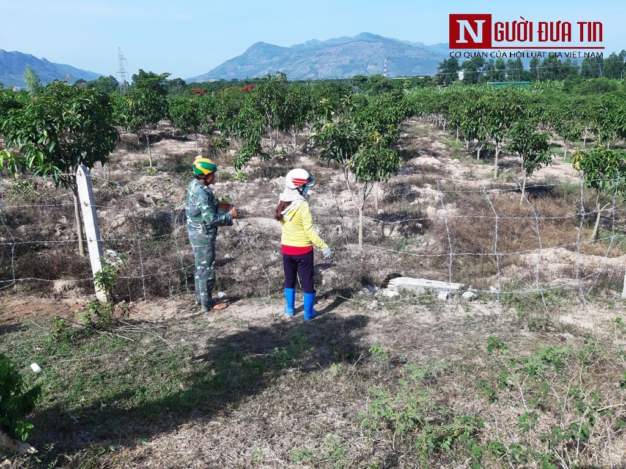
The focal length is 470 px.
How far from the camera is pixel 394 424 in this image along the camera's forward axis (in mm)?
3455

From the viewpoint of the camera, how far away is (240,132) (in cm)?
1599

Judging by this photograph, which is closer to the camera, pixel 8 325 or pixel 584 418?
pixel 584 418

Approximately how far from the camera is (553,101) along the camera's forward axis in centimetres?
3328

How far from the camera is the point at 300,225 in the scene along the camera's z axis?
4.88 meters

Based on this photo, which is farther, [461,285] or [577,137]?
[577,137]

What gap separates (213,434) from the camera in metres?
3.35

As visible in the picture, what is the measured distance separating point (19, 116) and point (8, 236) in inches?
79.2

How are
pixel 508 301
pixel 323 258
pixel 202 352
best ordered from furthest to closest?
pixel 323 258
pixel 508 301
pixel 202 352

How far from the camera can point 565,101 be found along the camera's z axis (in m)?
29.0

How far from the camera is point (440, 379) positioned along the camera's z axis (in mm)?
4004

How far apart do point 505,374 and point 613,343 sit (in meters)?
2.05

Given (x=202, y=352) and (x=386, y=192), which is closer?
(x=202, y=352)

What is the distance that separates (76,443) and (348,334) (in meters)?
2.59

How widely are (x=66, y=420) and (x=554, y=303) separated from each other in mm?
5149

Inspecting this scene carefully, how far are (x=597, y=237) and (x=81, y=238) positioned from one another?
897 cm

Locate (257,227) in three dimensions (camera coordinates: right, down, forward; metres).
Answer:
(-1.00, -0.13, 8.49)

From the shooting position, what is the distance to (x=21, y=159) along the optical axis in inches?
270

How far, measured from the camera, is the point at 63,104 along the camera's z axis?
6.99 m

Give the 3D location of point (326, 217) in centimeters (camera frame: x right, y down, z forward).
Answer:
(28, -35, 964)

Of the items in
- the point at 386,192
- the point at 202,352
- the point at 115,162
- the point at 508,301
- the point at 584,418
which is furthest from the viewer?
the point at 115,162

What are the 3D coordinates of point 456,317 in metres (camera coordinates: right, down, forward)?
(1.60, 0.93, 5.25)

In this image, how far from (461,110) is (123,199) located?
47.6 feet
